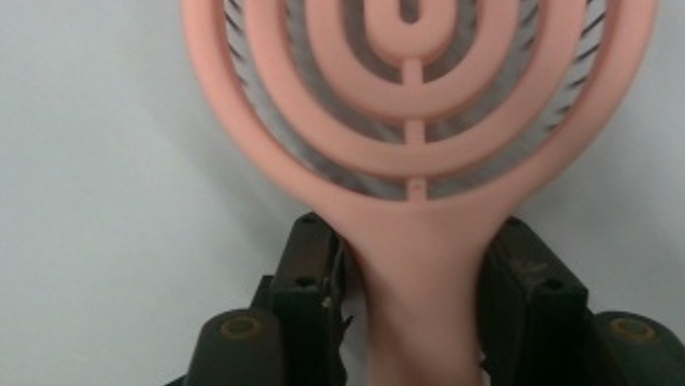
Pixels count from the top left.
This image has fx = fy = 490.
Question: If you stretched a string from pixel x=484, y=238 straight to pixel x=482, y=382, how long would it be? (in inches) No need to be exact. Tell me briefly.
Answer: Somewhere around 1 in.

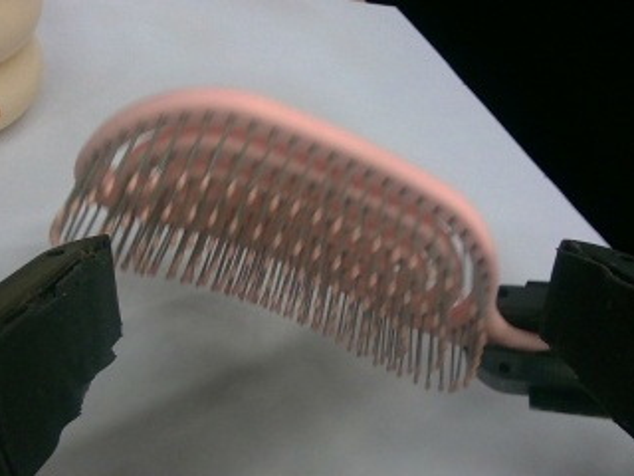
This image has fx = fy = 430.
Question: If you stretched a string from pixel x=0, y=114 straight to pixel x=397, y=433, how long would it be? (in inches) No need to be exact. Tell me briefly.
Answer: Somewhere around 8 in.

